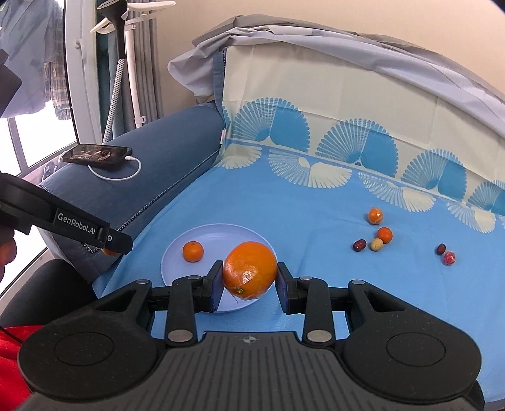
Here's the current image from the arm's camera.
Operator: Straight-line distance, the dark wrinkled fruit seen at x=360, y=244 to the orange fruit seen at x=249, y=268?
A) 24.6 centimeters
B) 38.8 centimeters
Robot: B) 38.8 centimeters
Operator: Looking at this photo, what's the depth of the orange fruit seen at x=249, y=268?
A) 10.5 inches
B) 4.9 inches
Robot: B) 4.9 inches
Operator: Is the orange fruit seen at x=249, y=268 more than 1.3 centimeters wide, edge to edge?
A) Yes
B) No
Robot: A) Yes
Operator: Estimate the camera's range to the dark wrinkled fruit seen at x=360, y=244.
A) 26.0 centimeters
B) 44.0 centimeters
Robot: B) 44.0 centimeters
